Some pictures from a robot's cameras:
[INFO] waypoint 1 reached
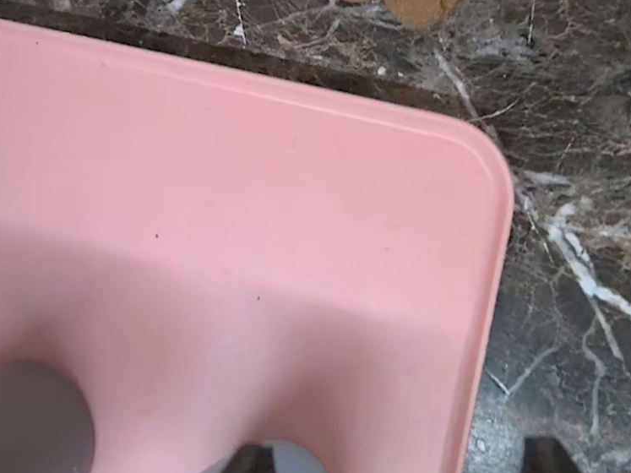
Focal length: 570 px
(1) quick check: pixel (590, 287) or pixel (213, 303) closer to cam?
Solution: Of pixel (590, 287) and pixel (213, 303), the camera is closer to pixel (590, 287).
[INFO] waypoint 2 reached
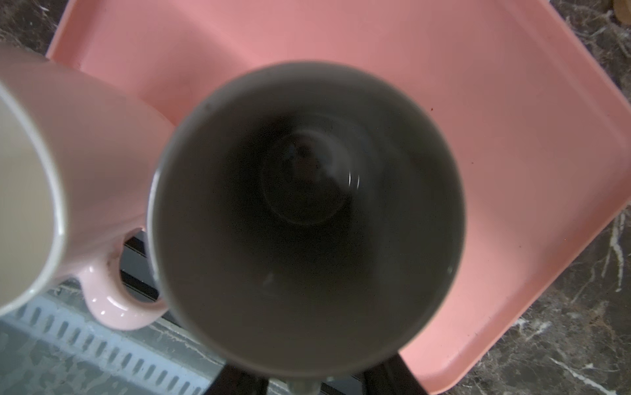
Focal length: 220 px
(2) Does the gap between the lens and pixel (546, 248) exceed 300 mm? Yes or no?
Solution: No.
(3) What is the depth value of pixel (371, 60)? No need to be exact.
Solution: The distance between the lens and pixel (371, 60) is 151 mm.
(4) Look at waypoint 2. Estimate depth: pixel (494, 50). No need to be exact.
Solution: The distance between the lens and pixel (494, 50) is 154 mm.
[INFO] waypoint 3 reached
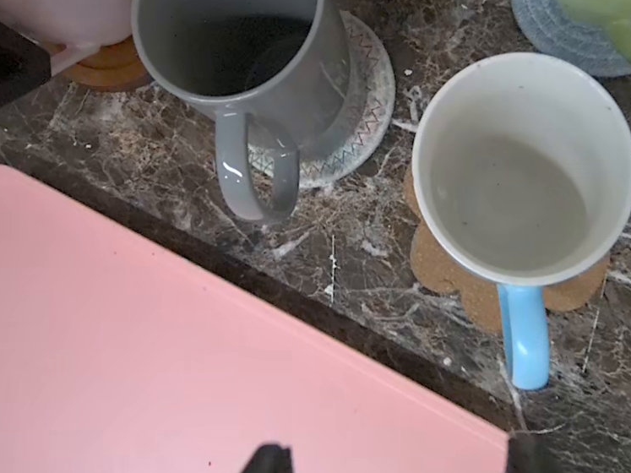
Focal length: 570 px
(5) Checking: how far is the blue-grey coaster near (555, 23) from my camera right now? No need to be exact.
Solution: The distance from the camera to the blue-grey coaster near (555, 23) is 303 mm.
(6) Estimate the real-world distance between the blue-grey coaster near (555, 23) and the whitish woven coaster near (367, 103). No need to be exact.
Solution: Between the blue-grey coaster near (555, 23) and the whitish woven coaster near (367, 103), the distance is 119 mm.
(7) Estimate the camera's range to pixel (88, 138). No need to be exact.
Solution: Pixel (88, 138) has a depth from the camera of 375 mm.
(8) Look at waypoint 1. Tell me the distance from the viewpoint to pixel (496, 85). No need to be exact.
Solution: Pixel (496, 85) has a depth from the camera of 248 mm.
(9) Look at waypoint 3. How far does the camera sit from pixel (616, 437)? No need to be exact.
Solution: In camera coordinates, pixel (616, 437) has a depth of 282 mm.
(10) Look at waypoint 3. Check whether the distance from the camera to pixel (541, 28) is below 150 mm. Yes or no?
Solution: No.
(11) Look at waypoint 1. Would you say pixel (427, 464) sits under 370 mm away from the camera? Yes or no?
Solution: Yes.
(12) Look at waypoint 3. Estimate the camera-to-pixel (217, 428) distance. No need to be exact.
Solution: The range from the camera to pixel (217, 428) is 331 mm.
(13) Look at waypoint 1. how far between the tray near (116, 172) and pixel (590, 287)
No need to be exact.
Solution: The tray near (116, 172) and pixel (590, 287) are 234 mm apart.
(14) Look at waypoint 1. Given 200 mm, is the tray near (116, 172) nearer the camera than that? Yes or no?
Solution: No.
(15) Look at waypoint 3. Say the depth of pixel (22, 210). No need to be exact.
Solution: The camera is separated from pixel (22, 210) by 376 mm.
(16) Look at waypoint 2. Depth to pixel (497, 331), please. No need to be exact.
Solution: The distance from the camera to pixel (497, 331) is 195 mm.
